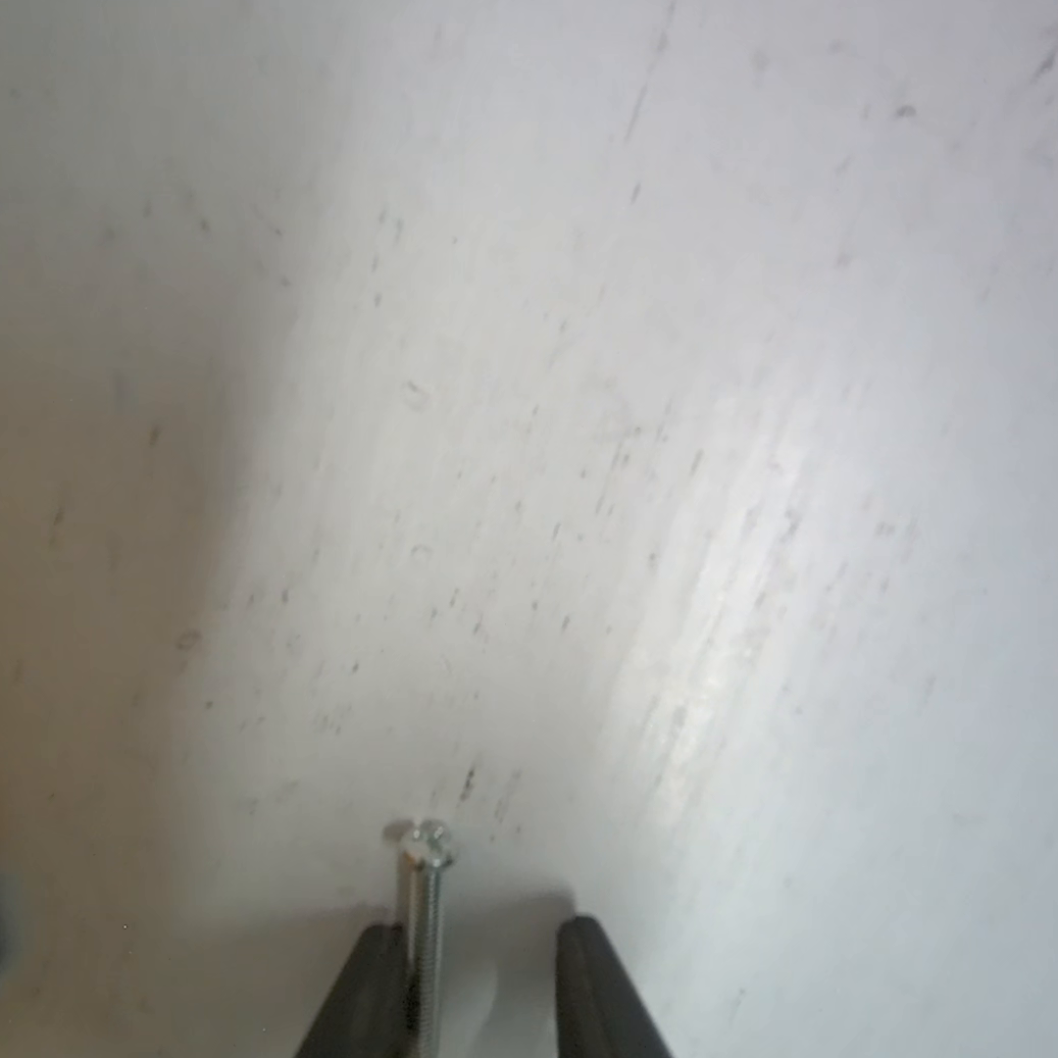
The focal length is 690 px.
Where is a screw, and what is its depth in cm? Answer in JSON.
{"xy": [426, 844], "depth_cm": 9.2}
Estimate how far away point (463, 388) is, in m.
0.086
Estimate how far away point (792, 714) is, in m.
0.093
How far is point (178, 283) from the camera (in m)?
0.083
